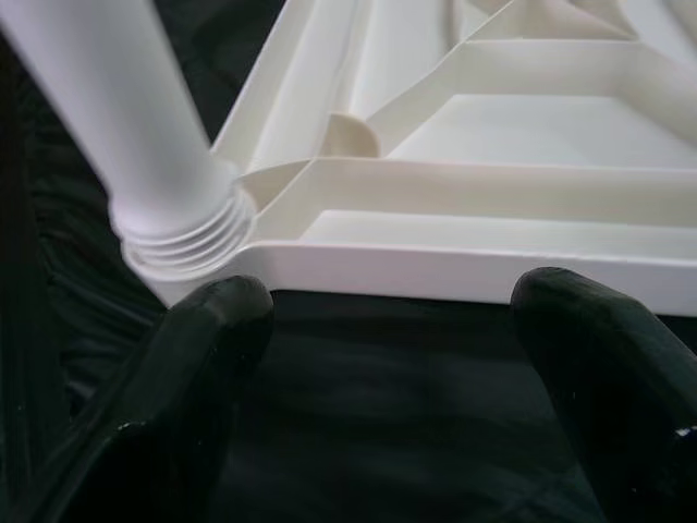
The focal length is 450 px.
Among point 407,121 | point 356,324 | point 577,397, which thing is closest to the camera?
point 577,397

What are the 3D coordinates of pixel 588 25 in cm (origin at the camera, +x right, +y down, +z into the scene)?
(12.7, -12.6, 23.8)

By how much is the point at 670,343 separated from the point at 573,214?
4.56 inches

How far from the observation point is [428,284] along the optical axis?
0.490 ft

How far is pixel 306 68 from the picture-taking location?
24.6cm

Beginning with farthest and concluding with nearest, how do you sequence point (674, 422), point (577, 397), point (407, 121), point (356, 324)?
point (407, 121) → point (356, 324) → point (577, 397) → point (674, 422)

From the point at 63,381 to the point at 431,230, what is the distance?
0.148 metres

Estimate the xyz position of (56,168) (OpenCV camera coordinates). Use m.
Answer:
(-0.158, -0.049, 0.235)

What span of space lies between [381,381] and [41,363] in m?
0.129

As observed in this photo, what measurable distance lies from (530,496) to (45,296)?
0.196 meters

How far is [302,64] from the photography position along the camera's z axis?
0.817 ft

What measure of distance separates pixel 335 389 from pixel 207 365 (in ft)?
0.282

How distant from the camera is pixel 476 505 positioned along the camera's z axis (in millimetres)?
122

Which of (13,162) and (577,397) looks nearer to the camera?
(577,397)

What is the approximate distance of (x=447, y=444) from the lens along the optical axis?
0.131 meters

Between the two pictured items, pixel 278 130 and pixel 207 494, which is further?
pixel 278 130

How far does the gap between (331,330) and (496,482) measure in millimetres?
68

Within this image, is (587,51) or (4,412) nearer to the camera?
(4,412)

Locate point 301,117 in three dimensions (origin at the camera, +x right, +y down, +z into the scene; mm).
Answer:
(-26, -70, 220)

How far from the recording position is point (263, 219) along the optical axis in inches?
6.18

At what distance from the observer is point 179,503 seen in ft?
0.201

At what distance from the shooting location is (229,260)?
14.4 centimetres

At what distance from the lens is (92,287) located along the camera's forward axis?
18.2 centimetres
